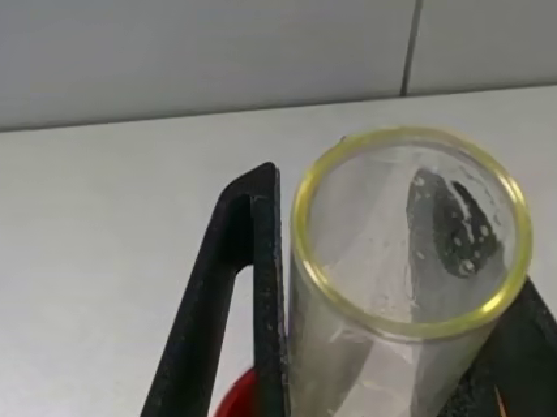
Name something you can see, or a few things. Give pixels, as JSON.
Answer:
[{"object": "emptied yellow tube", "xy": [391, 334]}]

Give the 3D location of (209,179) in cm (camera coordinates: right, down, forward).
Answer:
(-3.5, -1.5, 42.7)

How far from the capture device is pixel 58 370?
37.1 centimetres

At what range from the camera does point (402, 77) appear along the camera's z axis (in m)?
0.440

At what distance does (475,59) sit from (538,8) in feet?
0.135

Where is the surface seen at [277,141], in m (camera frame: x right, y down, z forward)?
(0.000, -0.035, 0.438)

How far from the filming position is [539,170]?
1.391ft

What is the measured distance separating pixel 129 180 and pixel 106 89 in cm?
4.8

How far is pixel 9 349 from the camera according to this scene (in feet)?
1.239

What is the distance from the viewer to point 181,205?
41.9 cm

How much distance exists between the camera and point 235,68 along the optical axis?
0.423 meters

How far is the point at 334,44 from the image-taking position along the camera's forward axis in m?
0.415

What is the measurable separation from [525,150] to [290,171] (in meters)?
0.120

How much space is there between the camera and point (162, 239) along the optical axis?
410 mm
